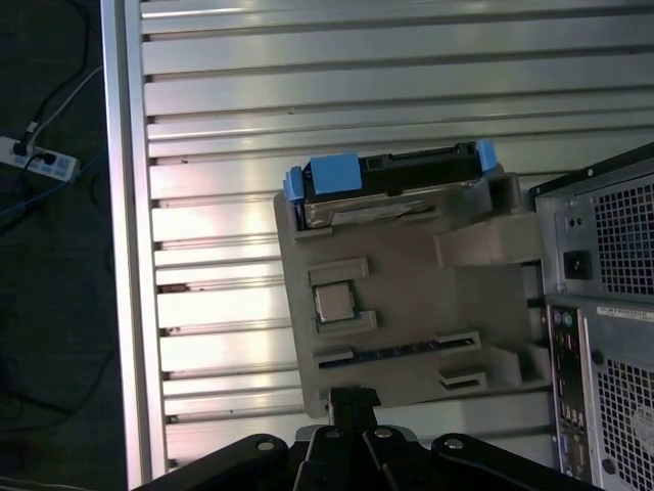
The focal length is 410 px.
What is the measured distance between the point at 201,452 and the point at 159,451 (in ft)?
0.124

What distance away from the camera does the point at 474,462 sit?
0.325 ft

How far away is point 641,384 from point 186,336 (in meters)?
0.354

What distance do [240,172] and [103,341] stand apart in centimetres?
104.6

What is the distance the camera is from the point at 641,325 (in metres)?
0.261

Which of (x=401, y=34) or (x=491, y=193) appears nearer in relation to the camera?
(x=491, y=193)

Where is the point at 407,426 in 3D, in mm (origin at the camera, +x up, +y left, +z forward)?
(-161, -75, 372)

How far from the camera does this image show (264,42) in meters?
0.386

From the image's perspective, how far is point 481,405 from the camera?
0.375 m

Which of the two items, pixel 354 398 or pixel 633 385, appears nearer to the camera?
pixel 354 398

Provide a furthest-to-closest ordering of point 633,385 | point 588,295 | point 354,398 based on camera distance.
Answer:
1. point 588,295
2. point 633,385
3. point 354,398

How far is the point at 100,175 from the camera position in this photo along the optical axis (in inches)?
47.50

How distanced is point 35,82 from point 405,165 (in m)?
1.437

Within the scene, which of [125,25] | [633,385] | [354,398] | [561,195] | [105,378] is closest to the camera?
[354,398]

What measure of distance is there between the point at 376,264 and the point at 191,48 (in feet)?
0.887

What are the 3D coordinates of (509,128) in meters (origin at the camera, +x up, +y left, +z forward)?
(0.118, -0.177, 0.387)

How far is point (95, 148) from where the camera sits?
121.2cm

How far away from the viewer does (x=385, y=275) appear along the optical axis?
370mm

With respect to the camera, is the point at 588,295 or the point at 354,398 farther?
the point at 588,295

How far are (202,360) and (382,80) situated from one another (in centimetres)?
31.3

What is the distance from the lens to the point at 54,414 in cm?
117.4

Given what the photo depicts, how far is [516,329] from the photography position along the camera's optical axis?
0.373 m

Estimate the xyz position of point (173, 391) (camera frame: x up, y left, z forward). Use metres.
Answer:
(-0.128, 0.140, 0.370)
